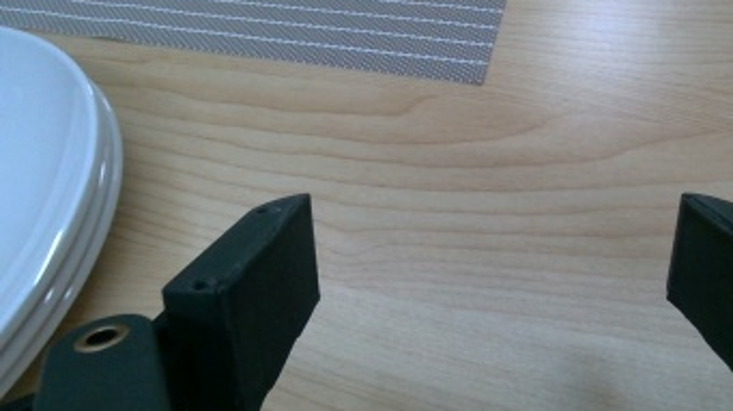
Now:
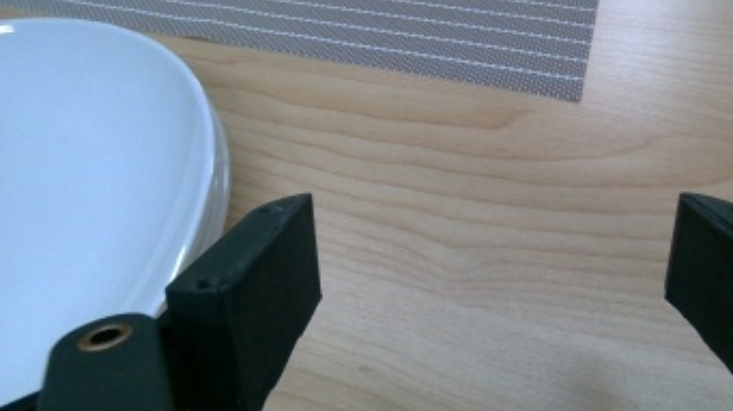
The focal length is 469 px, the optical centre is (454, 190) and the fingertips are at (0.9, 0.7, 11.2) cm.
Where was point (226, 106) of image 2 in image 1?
[132, 105]
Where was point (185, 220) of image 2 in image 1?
[57, 217]
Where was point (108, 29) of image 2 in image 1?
[2, 31]
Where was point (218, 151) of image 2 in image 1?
[103, 148]
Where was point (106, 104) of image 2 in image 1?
out of view
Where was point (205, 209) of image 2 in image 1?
[80, 206]
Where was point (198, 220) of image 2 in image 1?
[72, 217]
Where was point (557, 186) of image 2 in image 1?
[453, 168]
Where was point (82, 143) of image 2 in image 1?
out of view
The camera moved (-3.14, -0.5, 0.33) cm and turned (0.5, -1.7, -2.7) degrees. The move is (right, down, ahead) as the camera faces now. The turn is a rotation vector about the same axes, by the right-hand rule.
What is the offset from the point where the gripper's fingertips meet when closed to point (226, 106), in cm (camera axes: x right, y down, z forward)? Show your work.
Same point in image 1: (132, 105)
Lens distortion: small
With the camera's turn undone = (132, 105) rotated by (-0.5, 1.7, 2.7) degrees = (157, 96)
Disparity in x = 157 - 226 = -69 px
Pixels from centre = 157 - 454 = -297 px
Depth = (focal length × move right - pixels from centre × move ahead) / disparity = (469 × (-3.14) - (-297) × 0.33) / (-69) = (-1472.66 - (-98.01)) / (-69) = -1374.65 / (-69) = 19.9 cm
Right of the camera = (x - centre x) × depth / focal length = (226 - 454) × 19.9 / 469 = -9.7 cm
Down from the camera = (y - centre y) × depth / focal length = (106 - 190) × 19.9 / 469 = -3.6 cm
Offset = (right, down, depth) - fingertips = (-9.7, -3.6, 19.9) - (0.9, 0.7, 11.2) = (-10.6, -4.3, 8.7) cm
Between the fingers? no
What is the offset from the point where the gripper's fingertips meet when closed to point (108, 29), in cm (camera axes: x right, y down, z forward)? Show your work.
Same point in image 1: (2, 31)
Lens distortion: small
With the camera's turn undone = (2, 31) rotated by (-0.5, 1.7, 2.7) degrees = (37, 20)
Disparity in x = 37 - 108 = -71 px
Pixels from centre = 37 - 454 = -417 px
Depth = (focal length × move right - pixels from centre × move ahead) / disparity = (469 × (-3.14) - (-417) × 0.33) / (-71) = (-1472.66 - (-137.61)) / (-71) = -1335.05 / (-71) = 18.8 cm
Right of the camera ≈ -14.1 cm
Down from the camera ≈ -6.5 cm
Offset = (right, down, depth) - fingertips = (-14.1, -6.5, 18.8) - (0.9, 0.7, 11.2) = (-15.0, -7.2, 7.6) cm
Between the fingers? no
